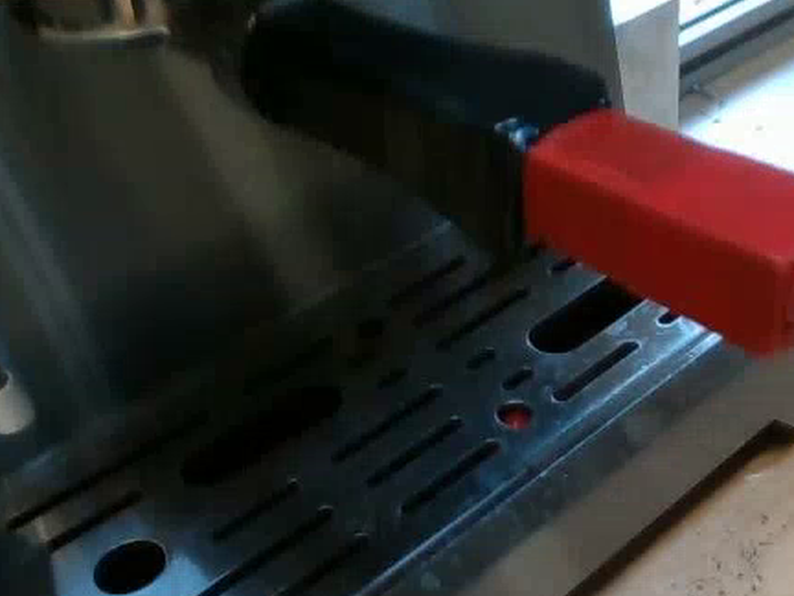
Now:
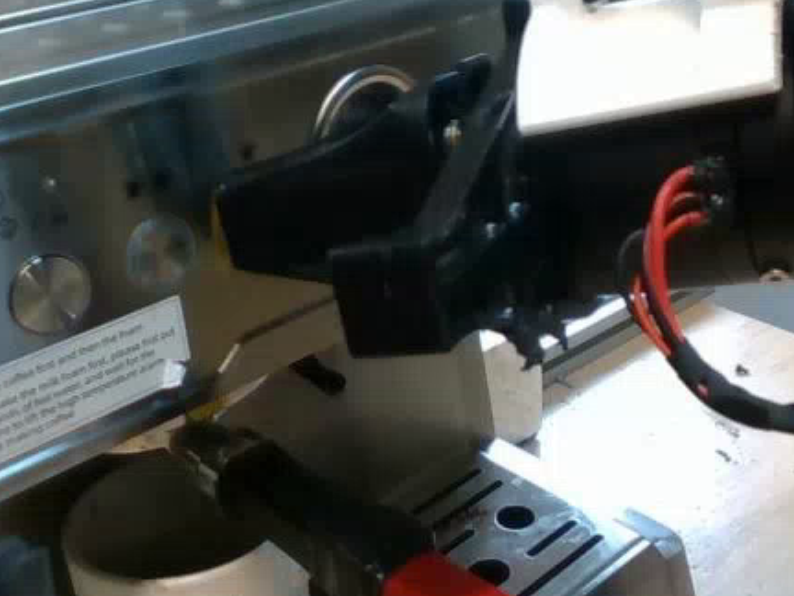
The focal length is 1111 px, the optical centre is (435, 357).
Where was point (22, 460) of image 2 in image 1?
out of view
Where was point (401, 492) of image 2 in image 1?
hidden
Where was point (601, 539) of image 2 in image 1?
hidden
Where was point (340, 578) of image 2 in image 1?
[450, 166]
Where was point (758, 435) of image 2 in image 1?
out of view
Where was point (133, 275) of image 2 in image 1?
out of view
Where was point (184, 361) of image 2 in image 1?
out of view
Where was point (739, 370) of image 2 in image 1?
out of view
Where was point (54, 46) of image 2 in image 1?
out of view
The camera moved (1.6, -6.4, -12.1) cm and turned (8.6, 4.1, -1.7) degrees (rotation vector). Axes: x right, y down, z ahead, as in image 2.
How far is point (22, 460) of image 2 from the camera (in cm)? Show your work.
Match in image 1: out of view, so can't triangulate
Estimated depth ≈ 27.6 cm
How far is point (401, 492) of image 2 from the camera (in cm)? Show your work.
Match in image 1: hidden, so can't triangulate
Estimated depth ≈ 54.8 cm
